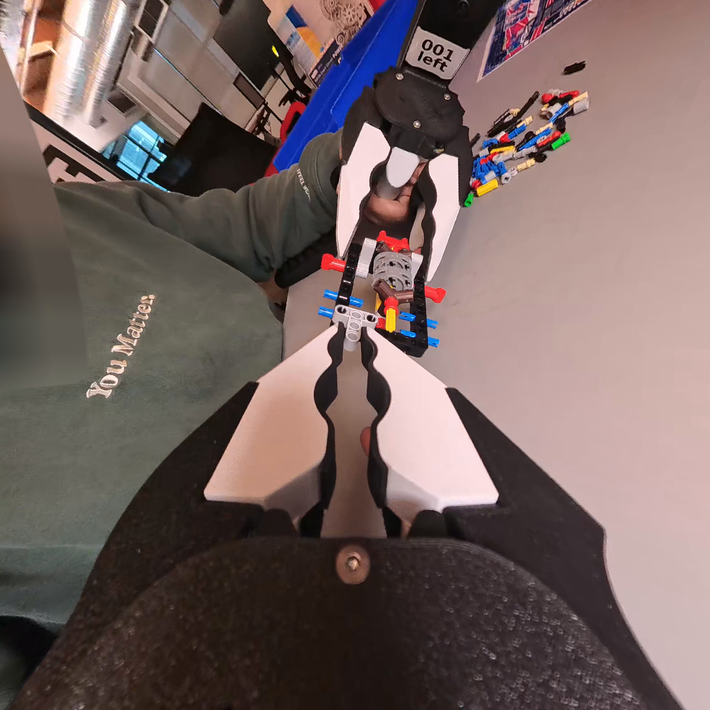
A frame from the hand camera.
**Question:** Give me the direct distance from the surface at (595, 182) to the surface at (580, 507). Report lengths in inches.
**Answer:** 8.1

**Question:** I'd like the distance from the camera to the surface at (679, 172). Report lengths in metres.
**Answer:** 0.167

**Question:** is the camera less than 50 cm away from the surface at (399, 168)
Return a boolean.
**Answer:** True

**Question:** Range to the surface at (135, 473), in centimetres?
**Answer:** 24.5

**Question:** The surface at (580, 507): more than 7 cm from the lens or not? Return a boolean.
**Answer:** True

